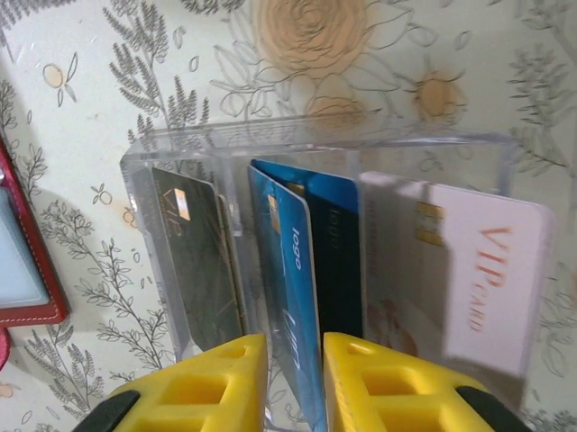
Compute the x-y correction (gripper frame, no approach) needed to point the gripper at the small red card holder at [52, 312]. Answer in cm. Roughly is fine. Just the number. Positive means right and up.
[-12, -5]
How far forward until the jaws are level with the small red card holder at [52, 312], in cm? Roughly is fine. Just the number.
7
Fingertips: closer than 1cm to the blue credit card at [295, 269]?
nope
